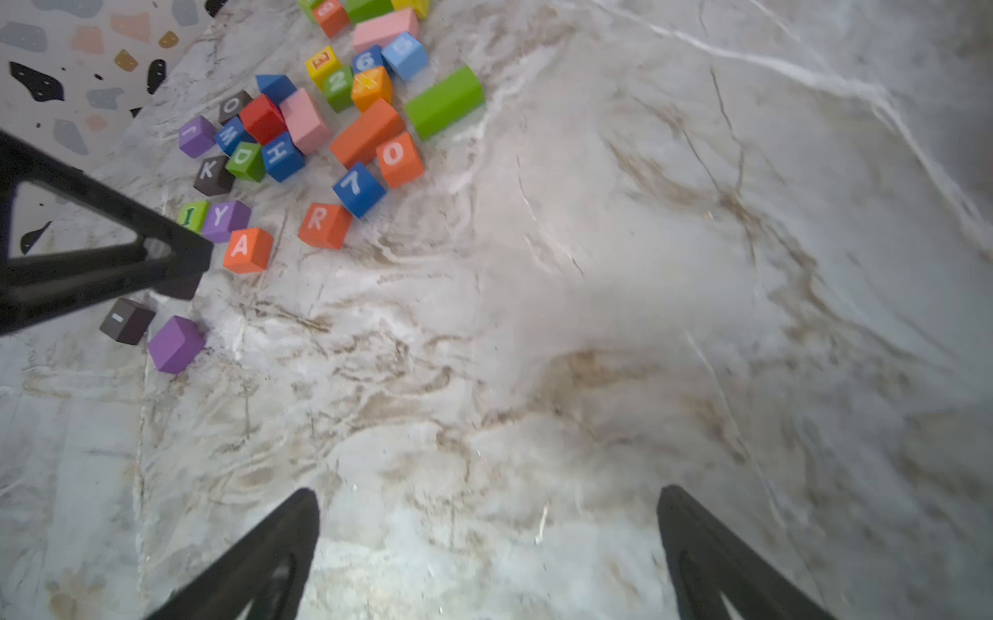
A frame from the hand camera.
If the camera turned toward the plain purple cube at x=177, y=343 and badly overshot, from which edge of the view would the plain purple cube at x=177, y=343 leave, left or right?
Right

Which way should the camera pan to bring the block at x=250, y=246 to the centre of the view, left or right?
Left

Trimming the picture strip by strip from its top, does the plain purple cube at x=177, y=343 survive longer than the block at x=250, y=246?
Yes

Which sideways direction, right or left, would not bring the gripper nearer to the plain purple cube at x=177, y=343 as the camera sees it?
Right

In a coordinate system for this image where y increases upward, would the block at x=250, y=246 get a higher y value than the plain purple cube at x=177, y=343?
Yes

